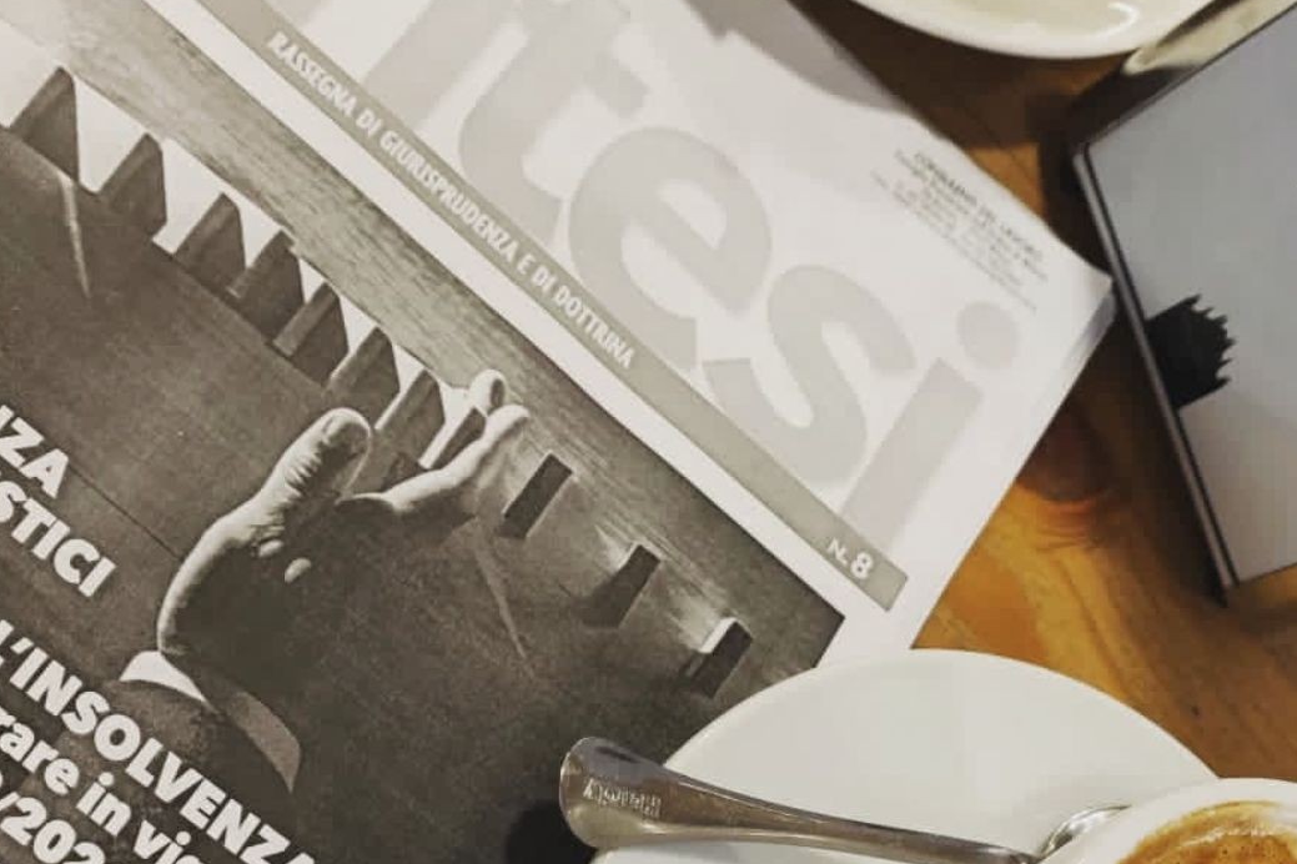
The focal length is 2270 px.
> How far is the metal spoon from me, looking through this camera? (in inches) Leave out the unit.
14.4
